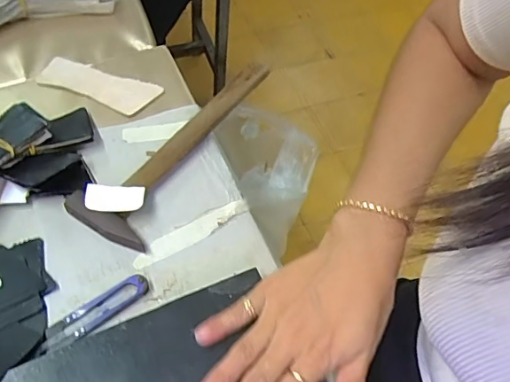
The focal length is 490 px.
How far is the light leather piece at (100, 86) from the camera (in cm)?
53.4
